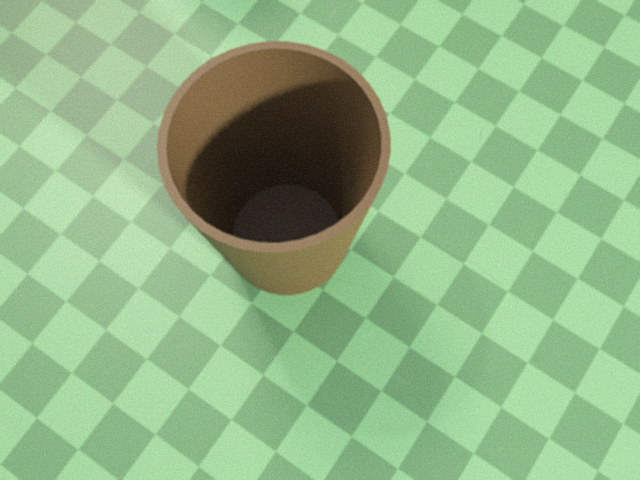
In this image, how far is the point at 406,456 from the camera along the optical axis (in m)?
0.30

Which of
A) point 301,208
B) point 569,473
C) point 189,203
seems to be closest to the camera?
point 189,203

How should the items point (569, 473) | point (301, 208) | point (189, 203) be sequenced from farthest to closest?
point (301, 208) > point (569, 473) > point (189, 203)

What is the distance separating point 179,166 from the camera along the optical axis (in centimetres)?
25.2

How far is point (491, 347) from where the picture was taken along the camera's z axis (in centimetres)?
31.1

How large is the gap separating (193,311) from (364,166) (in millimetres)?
102

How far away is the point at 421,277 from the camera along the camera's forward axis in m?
0.32

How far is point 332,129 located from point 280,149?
0.107ft

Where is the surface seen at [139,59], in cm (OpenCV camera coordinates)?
(-8.5, -8.5, 35.6)

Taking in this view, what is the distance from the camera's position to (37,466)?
0.972 ft

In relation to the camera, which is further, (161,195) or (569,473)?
(161,195)

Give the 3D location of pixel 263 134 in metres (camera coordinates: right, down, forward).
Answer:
(-0.022, -0.041, 0.294)

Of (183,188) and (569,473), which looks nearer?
(183,188)

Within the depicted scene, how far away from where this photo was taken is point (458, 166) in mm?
338

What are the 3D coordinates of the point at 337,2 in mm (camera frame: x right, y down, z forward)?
(9, -116, 366)

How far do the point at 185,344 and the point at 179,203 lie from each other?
0.318 feet

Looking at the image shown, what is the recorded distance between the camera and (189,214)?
0.759ft

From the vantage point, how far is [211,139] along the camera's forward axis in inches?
10.82

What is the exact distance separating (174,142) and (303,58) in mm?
52

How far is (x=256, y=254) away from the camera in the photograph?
232 mm

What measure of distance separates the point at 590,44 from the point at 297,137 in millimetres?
160

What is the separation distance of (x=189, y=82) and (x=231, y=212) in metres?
0.08

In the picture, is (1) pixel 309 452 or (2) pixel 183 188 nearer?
(2) pixel 183 188
